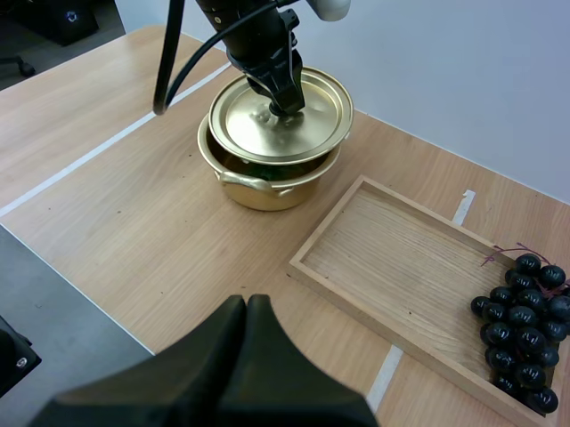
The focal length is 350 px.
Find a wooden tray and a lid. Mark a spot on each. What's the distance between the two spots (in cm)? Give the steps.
Wooden tray: pixel (394, 264), depth ≈ 38.1 cm
Lid: pixel (260, 137), depth ≈ 36.3 cm
Gap in the image plane ≈ 20.0 cm
Depth gap = 38.1 - 36.3 = 1.8 cm
Total distance = sqrt(gap in the image plane^2 + depth gap^2) = sqrt(20.0^2 + 1.8^2) = 20.1 cm
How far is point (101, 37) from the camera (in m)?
1.860
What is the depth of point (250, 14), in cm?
26.4
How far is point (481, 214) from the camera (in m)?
0.443
